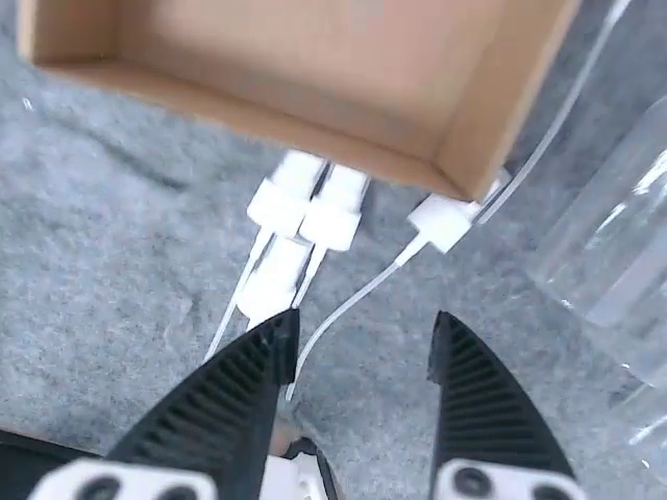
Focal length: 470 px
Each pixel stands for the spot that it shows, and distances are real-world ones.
d(point (526, 196), point (54, 29)):
19.0 centimeters
d(point (643, 344), point (500, 254)):
9.0 centimeters
d(point (257, 109), point (632, 293)):
19.1 centimeters
